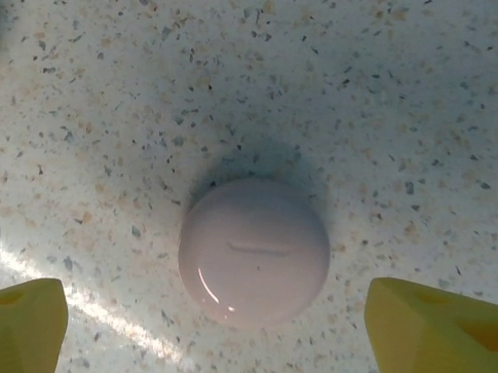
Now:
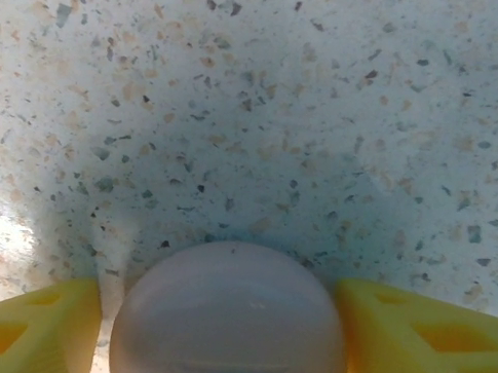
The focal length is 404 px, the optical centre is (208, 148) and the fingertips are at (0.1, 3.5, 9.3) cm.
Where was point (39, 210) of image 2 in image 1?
[133, 155]
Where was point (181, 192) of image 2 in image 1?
[226, 148]
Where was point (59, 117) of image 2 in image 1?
[154, 95]
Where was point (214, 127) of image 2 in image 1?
[250, 108]
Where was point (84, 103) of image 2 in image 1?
[172, 87]
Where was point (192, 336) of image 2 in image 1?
[235, 228]
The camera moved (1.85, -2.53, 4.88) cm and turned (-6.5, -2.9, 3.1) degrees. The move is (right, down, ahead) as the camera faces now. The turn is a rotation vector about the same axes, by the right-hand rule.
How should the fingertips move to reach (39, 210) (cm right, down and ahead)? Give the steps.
Match in image 1: (133, 155)
Lens distortion: small
Corrected for the turn = (133, 155) rotated by (6.5, 2.9, -3.1) degrees = (153, 113)
Parallax in x = 153 - 39 = 114 px
Pixels from centre = 153 - 208 = -55 px
Depth = (focal length * move right - pixels from centre * move ahead) / parallax = (404 * 1.85 - (-55) * 4.88) / 114 = (747.4 - (-268.4)) / 114 = 1015.8 / 114 = 8.9 cm
Right of the camera = (x - centre x) * depth / focal length = (39 - 208) * 8.9 / 404 = -3.7 cm
Down from the camera = (y - centre y) * depth / focal length = (210 - 148) * 8.9 / 404 = 1.4 cm
From the fingertips = (right, down, depth) - fingertips = (-3.7, 1.4, 8.9) - (0.1, 3.5, 9.3) = (-3.8, -2.1, -0.4) cm
Between the fingers? no
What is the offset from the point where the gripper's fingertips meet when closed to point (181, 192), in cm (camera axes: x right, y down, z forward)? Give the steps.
Match in image 1: (226, 148)
Lens distortion: small
Corrected for the turn = (226, 148) rotated by (6.5, 2.9, -3.1) degrees = (245, 100)
Parallax in y = 100 - 192 = -92 px
Pixels from centre = 100 - 148 = -48 px
Depth = (focal length * move down - pixels from centre * move ahead) / parallax = (404 * (-2.53) - (-48) * 4.88) / (-92) = (-1022.12 - (-234.24)) / (-92) = -787.88 / (-92) = 8.6 cm
Right of the camera = (x - centre x) * depth / focal length = (181 - 208) * 8.6 / 404 = -0.6 cm
Down from the camera = (y - centre y) * depth / focal length = (192 - 148) * 8.6 / 404 = 0.9 cm
From the fingertips = (right, down, depth) - fingertips = (-0.6, 0.9, 8.6) - (0.1, 3.5, 9.3) = (-0.7, -2.6, -0.7) cm
Between the fingers? no
